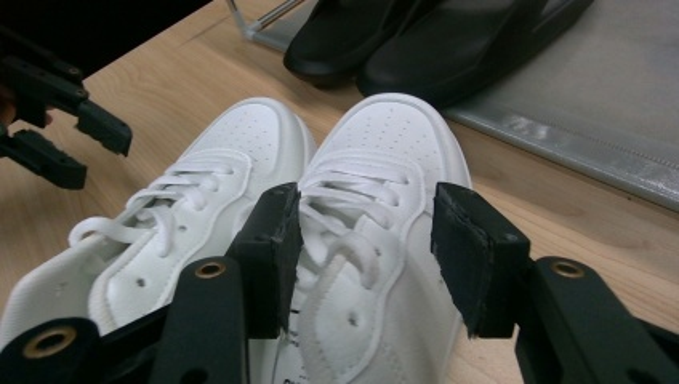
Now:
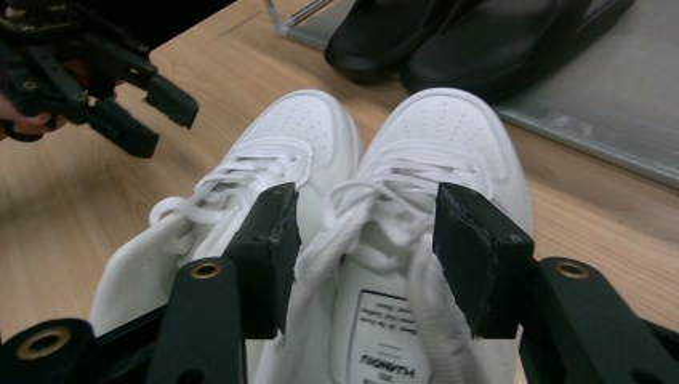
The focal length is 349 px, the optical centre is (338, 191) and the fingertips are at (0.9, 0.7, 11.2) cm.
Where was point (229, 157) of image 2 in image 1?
[167, 171]
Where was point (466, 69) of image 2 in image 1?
[422, 72]
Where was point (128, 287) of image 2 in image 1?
[39, 315]
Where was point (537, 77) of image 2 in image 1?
[494, 78]
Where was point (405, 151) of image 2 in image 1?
[341, 162]
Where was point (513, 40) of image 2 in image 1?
[469, 41]
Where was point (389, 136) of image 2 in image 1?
[332, 146]
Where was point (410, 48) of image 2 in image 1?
[368, 51]
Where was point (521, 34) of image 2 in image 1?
[477, 35]
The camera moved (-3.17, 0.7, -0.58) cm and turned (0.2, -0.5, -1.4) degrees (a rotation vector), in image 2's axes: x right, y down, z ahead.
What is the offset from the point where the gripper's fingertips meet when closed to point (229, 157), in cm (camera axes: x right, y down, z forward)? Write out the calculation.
Same point in image 1: (167, 171)
Lens distortion: small
With the camera's turn undone = (167, 171) rotated by (-0.2, 0.5, 1.4) degrees = (171, 168)
Parallax in x = 171 - 229 = -58 px
Pixels from centre = 171 - 338 = -167 px
Depth = (focal length · move right - pixels from centre · move ahead) / parallax = (349 · (-3.17) - (-167) · (-0.58)) / (-58) = (-1106.33 - 96.86) / (-58) = -1203.19 / (-58) = 20.7 cm
Right of the camera = (x - centre x) · depth / focal length = (229 - 338) · 20.7 / 349 = -6.5 cm
Down from the camera = (y - centre y) · depth / focal length = (157 - 191) · 20.7 / 349 = -2.0 cm
From the fingertips = (right, down, depth) - fingertips = (-6.5, -2.0, 20.7) - (0.9, 0.7, 11.2) = (-7.4, -2.7, 9.5) cm
Would closing now pinch that exact spot? no
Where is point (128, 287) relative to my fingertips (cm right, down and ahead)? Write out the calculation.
Same point in image 1: (39, 315)
Lens distortion: small
With the camera's turn undone = (39, 315) rotated by (-0.2, 0.5, 1.4) degrees = (41, 308)
Parallax in x = 41 - 128 = -87 px
Pixels from centre = 41 - 338 = -297 px
Depth = (focal length · move right - pixels from centre · move ahead) / parallax = (349 · (-3.17) - (-297) · (-0.58)) / (-87) = (-1106.33 - 172.26) / (-87) = -1278.59 / (-87) = 14.7 cm
Right of the camera = (x - centre x) · depth / focal length = (128 - 338) · 14.7 / 349 = -8.8 cm
Down from the camera = (y - centre y) · depth / focal length = (287 - 191) · 14.7 / 349 = 4.0 cm
From the fingertips = (right, down, depth) - fingertips = (-8.8, 4.0, 14.7) - (0.9, 0.7, 11.2) = (-9.7, 3.3, 3.5) cm
Would closing now pinch that exact spot? no
